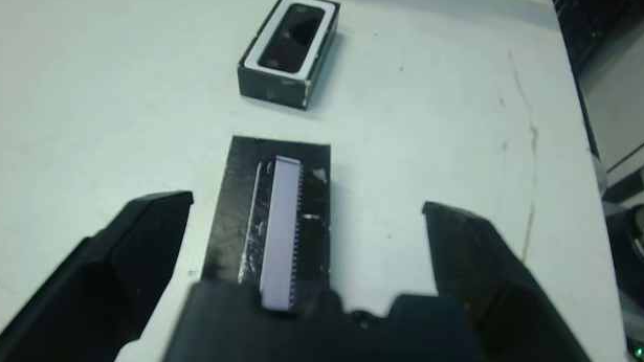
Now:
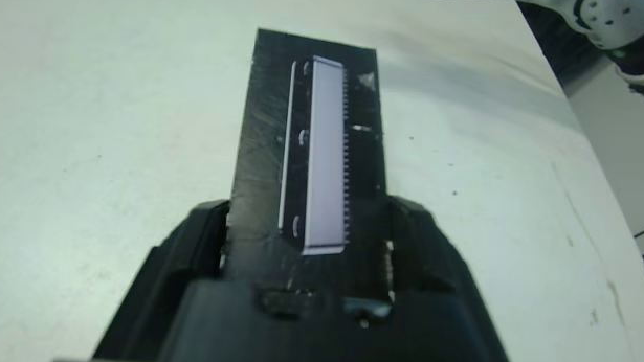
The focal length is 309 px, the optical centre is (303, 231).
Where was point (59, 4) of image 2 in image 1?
out of view
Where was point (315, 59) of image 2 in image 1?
moved
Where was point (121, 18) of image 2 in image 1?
out of view
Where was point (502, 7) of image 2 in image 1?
out of view
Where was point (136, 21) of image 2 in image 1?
out of view
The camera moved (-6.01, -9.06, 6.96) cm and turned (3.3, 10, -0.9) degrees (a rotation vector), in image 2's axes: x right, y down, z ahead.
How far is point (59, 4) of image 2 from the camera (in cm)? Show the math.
Match in image 1: out of view, so can't triangulate
Depth by eye: about 22.7 cm
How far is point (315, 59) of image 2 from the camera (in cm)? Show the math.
Match in image 1: it moved, so can't triangulate
Depth by eye: about 15.2 cm
